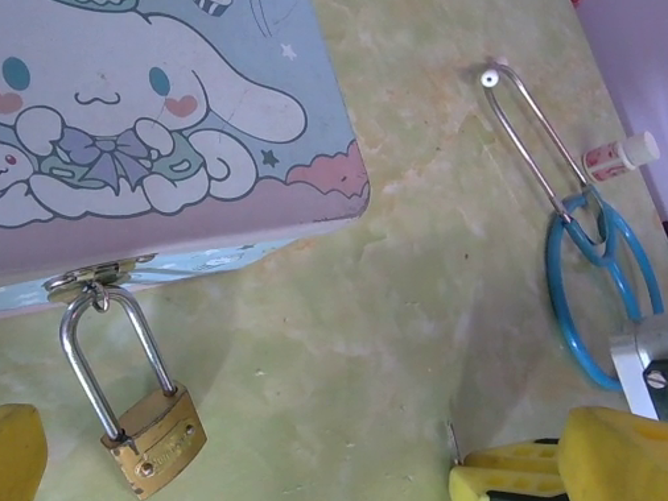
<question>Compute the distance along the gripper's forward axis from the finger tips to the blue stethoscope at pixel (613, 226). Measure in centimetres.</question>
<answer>31.9cm.</answer>
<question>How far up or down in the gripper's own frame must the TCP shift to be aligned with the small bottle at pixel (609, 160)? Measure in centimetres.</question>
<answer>Down by 8.4cm.</answer>
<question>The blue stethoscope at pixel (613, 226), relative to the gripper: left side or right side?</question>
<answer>Right.</answer>
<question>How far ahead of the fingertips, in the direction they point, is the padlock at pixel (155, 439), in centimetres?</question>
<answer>4.1cm.</answer>
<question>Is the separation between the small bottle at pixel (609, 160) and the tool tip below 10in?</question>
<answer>No.</answer>
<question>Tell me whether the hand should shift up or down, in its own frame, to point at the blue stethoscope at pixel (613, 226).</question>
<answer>Down.</answer>
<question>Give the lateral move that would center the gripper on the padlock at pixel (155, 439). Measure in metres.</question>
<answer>Left by 0.046m.</answer>
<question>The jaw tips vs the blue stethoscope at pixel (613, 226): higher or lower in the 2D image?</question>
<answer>Lower.</answer>
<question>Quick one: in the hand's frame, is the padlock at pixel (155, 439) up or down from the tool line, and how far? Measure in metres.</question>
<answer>Down by 0.062m.</answer>
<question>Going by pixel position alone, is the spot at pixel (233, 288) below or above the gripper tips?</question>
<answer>Above.</answer>
